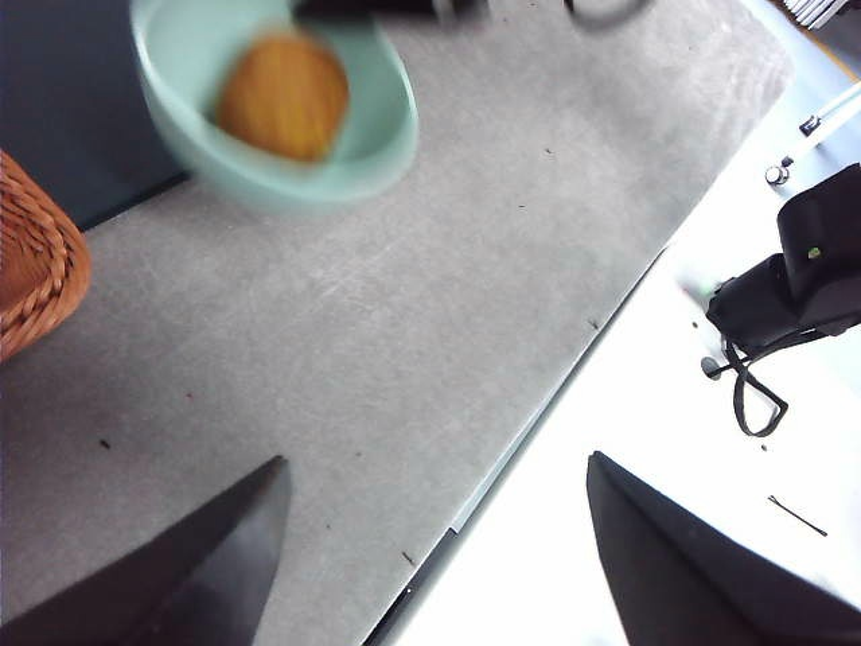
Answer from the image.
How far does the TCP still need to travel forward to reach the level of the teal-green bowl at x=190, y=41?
0.206 m
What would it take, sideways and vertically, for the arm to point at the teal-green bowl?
left 0.117 m, up 0.094 m
